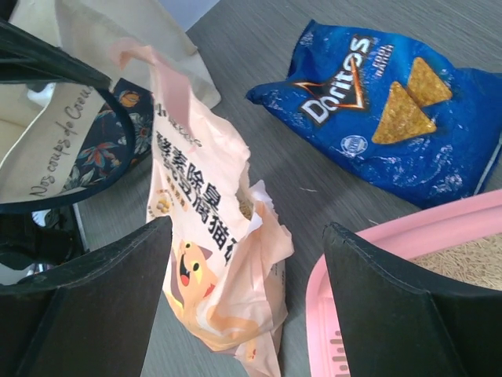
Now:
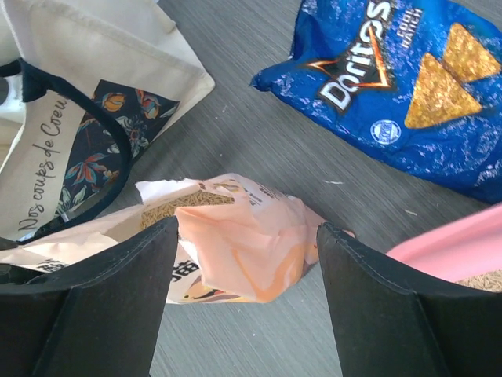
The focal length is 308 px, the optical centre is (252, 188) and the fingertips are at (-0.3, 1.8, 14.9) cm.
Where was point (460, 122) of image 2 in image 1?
[418, 140]
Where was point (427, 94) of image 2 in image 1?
[393, 116]
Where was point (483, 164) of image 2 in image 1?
[435, 178]
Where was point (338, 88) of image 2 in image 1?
[318, 105]
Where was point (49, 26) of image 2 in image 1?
[85, 28]
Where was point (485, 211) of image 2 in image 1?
[422, 211]
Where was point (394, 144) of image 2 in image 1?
[360, 155]
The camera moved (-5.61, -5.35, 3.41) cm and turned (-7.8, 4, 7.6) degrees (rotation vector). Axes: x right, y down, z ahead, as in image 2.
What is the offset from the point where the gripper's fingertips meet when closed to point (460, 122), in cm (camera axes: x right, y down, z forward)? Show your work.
In image 1: (418, 140)
Lens distortion: small
Corrected for the turn = (418, 140) rotated by (7.8, -4, -7.6) degrees = (386, 78)
Disparity in x = 386 - 460 = -74 px
Pixels from centre = 386 - 252 = 134 px
Depth = (focal length * move right - pixels from centre * move ahead) / disparity = (308 * (-5.61) - 134 * 3.41) / (-74) = (-1727.88 - 456.94) / (-74) = -2184.82 / (-74) = 29.5 cm
Right of the camera ~ 20.1 cm
Down from the camera ~ -6.3 cm
From the fingertips = (right, down, depth) - fingertips = (20.1, -6.3, 29.5) - (-0.3, 1.8, 14.9) = (20.4, -8.1, 14.6) cm
Between the fingers? no
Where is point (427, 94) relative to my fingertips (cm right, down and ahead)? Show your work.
In image 1: (393, 116)
Lens distortion: small
Corrected for the turn = (393, 116) rotated by (7.8, -4, -7.6) degrees = (360, 56)
Disparity in x = 360 - 427 = -67 px
Pixels from centre = 360 - 252 = 108 px
Depth = (focal length * move right - pixels from centre * move ahead) / disparity = (308 * (-5.61) - 108 * 3.41) / (-67) = (-1727.88 - 368.28) / (-67) = -2096.16 / (-67) = 31.3 cm
Right of the camera ~ 18.0 cm
Down from the camera ~ -9.6 cm
From the fingertips = (right, down, depth) - fingertips = (18.0, -9.6, 31.3) - (-0.3, 1.8, 14.9) = (18.3, -11.4, 16.4) cm
Between the fingers? no
